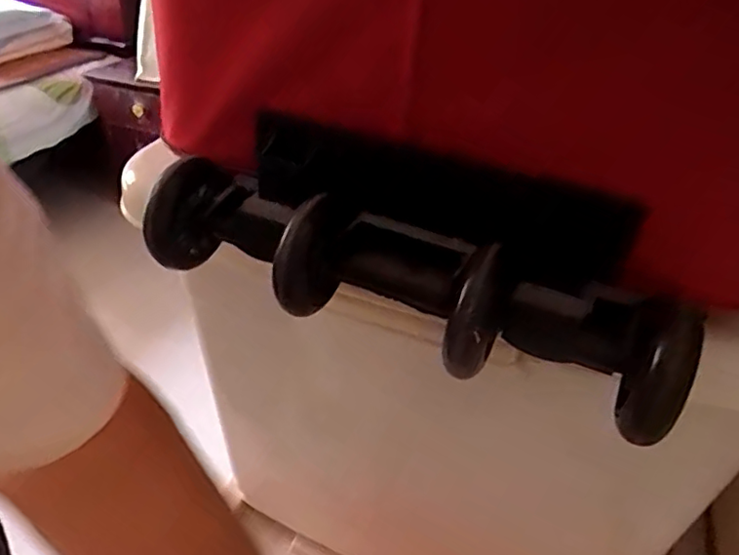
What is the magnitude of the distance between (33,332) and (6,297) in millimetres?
15

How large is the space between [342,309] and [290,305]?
0.056 meters

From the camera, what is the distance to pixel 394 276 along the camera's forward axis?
317mm

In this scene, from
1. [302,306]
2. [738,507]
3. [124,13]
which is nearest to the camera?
[302,306]

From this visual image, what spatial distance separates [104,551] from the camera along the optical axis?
242 millimetres

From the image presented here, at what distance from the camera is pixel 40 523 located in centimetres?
23.7

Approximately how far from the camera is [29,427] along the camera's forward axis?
202 mm

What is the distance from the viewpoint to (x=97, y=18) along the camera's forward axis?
2.151 metres

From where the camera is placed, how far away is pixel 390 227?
31.9 cm

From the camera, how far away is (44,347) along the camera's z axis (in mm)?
210

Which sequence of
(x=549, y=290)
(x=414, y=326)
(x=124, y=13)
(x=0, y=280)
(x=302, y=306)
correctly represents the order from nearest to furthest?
(x=0, y=280)
(x=549, y=290)
(x=302, y=306)
(x=414, y=326)
(x=124, y=13)

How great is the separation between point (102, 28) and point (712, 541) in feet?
7.789

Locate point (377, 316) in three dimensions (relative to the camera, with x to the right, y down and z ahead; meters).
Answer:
(0.005, 0.024, 0.355)

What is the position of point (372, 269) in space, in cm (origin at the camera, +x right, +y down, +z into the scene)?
(0.2, -0.4, 32.0)

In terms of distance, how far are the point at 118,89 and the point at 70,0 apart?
0.639 metres

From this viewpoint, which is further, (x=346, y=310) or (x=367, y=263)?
(x=346, y=310)

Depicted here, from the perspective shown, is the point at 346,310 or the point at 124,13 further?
the point at 124,13

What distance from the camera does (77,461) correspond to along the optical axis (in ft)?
0.758

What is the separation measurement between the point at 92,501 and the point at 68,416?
49mm

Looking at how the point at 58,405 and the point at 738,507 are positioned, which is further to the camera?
the point at 738,507

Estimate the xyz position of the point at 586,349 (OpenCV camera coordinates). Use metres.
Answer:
(0.101, 0.034, 0.273)

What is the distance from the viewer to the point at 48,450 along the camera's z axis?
0.206 m

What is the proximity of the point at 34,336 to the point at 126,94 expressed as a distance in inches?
72.98
